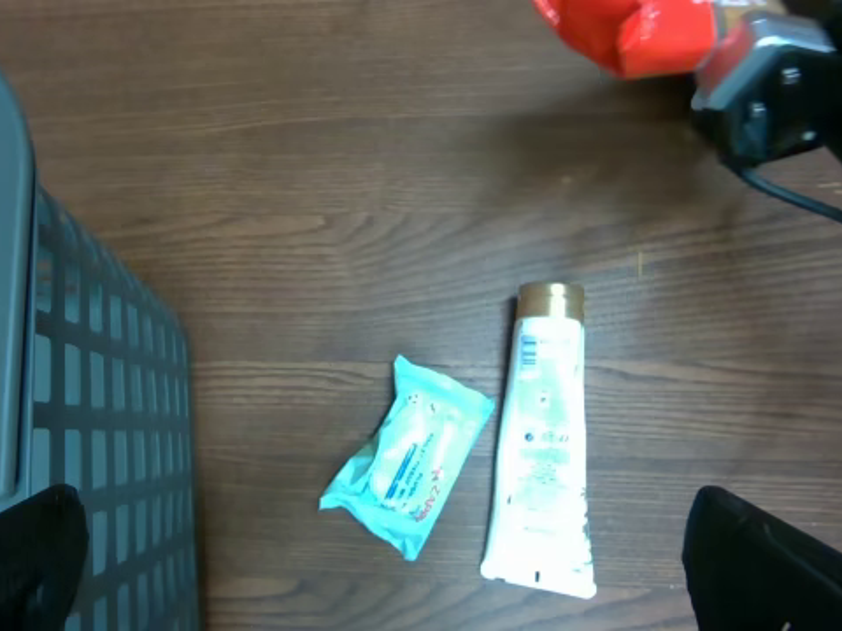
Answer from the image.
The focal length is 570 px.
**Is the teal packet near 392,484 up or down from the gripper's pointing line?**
Down

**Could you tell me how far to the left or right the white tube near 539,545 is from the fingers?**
Right: 11.1 cm

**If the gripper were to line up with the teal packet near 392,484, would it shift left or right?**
Right

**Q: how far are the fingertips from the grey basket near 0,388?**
Approximately 13.4 cm

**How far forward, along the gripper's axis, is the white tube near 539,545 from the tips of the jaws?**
Approximately 20.6 cm

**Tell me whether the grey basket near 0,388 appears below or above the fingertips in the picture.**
Above

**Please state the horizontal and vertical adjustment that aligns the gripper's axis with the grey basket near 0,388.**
Left: 11.1 cm, down: 2.1 cm

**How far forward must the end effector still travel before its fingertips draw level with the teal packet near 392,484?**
Approximately 23.6 cm

